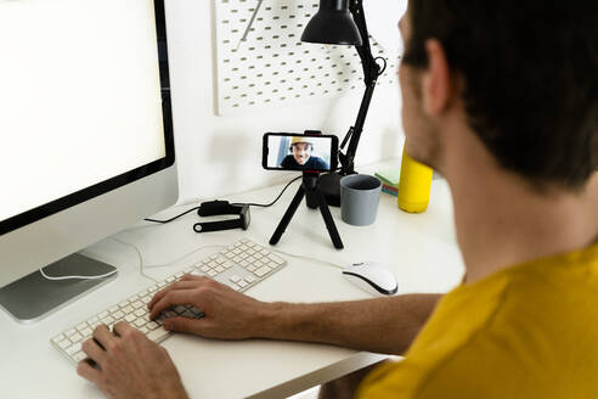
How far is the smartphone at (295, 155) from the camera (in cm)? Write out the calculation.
Edges: (262, 150), (337, 154)
Real span across the view ≈ 16.1 cm
Apparent span = √((337 - 262)² + (154 - 150)²) = 75 px
Focal length ≈ 540 px
Depth = focal length · real span / apparent span = 540 · 16.1 / 75 = 115.9 cm
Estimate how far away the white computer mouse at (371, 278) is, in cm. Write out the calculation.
Edges: (348, 265), (397, 291)
Real span across the view ≈ 10.0 cm
Apparent span = √((397 - 348)² + (291 - 265)²) = 55 px
Depth = focal length · real span / apparent span = 540 · 10.0 / 55 = 98.2 cm
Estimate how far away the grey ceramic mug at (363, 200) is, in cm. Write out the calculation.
Edges: (360, 173), (360, 226)
Real span across the view ≈ 11.5 cm
Apparent span = 226 - 173 = 53 px
Depth = focal length · real span / apparent span = 540 · 11.5 / 53 = 117.2 cm
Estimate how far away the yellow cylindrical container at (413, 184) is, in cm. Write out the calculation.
Edges: (405, 148), (399, 208)
Real span across the view ≈ 13.7 cm
Apparent span = √((405 - 399)² + (208 - 148)²) = 60 px
Depth = focal length · real span / apparent span = 540 · 13.7 / 60 = 123.3 cm
